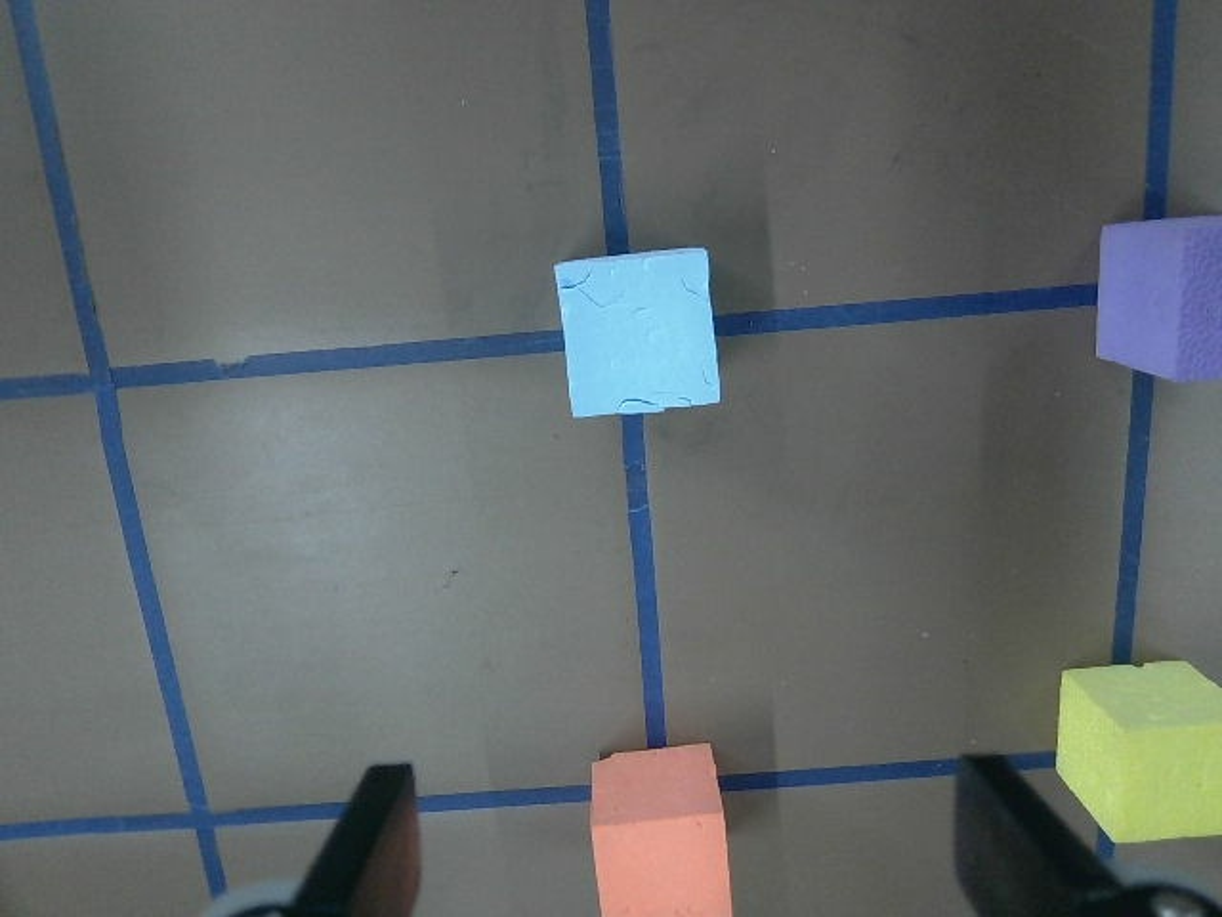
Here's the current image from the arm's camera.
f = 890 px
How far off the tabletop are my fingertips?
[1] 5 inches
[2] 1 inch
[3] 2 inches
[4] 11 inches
[4]
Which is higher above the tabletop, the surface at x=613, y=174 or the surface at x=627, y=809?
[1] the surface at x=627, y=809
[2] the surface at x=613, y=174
[1]
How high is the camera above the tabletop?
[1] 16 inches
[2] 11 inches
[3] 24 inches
[1]
